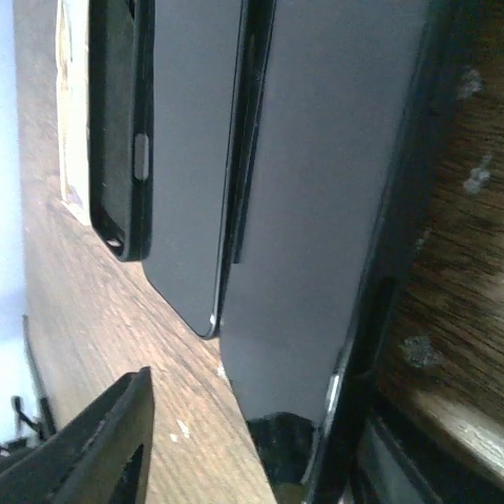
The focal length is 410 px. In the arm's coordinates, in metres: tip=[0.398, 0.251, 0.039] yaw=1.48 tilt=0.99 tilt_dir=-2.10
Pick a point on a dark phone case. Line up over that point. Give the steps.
Dark phone case: pixel (119, 28)
Going straight down, the gripper lands at: (284, 389)
Gap right in the image ≈ -0.131 m
Gap up in the image ≈ 0.137 m
Image right, in the arm's axes = (cos(yaw), sin(yaw)) = (cos(1.48), sin(1.48)) = (0.091, 0.996)
Image up, in the arm's axes = (-sin(yaw), cos(yaw)) = (-0.996, 0.091)
Move = gap right × image right + gap up × image up = -0.131 × (0.091, 0.996) + 0.137 × (-0.996, 0.091) = (-0.148, -0.118) m
Goal = tip + move = (0.398, 0.251) + (-0.148, -0.118) = (0.250, 0.133) m
Length of the move = √((-0.148)² + (-0.118)²) = 0.189 m
Lined up to begin with (within 0.02 m)? 0.189 ≥ 0.02, so no
